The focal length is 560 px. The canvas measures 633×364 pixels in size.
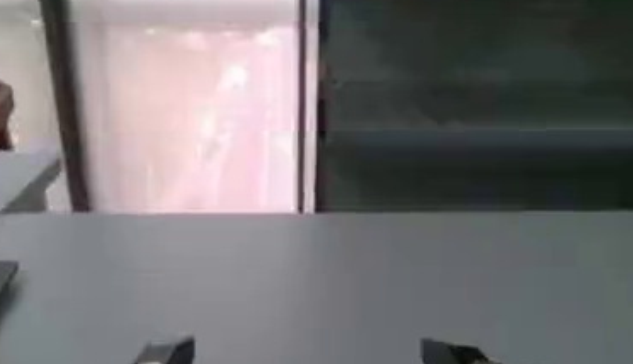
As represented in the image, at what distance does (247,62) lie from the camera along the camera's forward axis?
62.80 inches

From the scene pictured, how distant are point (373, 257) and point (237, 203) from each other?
1299mm

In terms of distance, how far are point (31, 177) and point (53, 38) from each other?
1.09 meters

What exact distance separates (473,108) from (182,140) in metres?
0.86

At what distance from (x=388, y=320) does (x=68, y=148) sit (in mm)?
1526

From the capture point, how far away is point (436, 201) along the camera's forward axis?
152.4cm

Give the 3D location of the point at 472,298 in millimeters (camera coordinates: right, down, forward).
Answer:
(113, 85, 414)

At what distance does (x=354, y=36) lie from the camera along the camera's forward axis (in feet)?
4.55

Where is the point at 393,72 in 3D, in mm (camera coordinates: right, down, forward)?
(188, -269, 1423)

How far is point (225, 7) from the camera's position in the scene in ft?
5.07

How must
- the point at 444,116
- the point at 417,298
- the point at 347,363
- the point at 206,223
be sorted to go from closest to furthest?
1. the point at 347,363
2. the point at 417,298
3. the point at 206,223
4. the point at 444,116

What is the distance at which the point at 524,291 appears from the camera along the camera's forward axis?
425 mm

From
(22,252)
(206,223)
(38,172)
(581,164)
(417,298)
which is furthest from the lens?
(581,164)

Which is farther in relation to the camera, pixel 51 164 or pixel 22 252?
pixel 51 164

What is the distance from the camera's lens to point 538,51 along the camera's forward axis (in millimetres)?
1435

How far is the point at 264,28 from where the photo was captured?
156.2 centimetres

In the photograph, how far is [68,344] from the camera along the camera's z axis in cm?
34.4

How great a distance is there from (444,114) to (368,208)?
420 millimetres

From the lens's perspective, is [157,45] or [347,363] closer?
[347,363]

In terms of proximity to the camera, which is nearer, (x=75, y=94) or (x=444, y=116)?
(x=444, y=116)

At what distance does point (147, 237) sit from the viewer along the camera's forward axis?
49.2cm

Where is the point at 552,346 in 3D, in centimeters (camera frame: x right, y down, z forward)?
(14.9, 10.5, 36.3)

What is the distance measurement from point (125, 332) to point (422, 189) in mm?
1224
